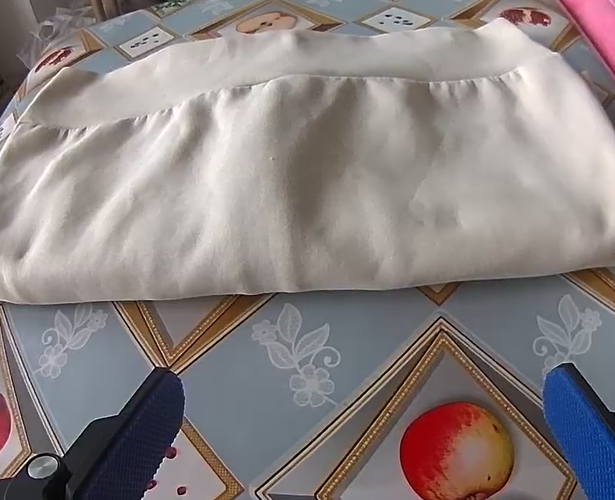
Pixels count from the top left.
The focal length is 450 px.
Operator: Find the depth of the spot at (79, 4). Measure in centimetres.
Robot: approximately 140.0 centimetres
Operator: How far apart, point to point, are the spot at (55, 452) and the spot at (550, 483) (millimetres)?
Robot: approximately 261 millimetres
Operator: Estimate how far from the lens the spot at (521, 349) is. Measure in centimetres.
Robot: approximately 22.0 centimetres
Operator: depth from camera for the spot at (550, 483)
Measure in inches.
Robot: approximately 6.9 inches
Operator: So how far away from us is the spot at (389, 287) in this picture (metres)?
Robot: approximately 0.242 metres
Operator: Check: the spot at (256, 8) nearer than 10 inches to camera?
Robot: no
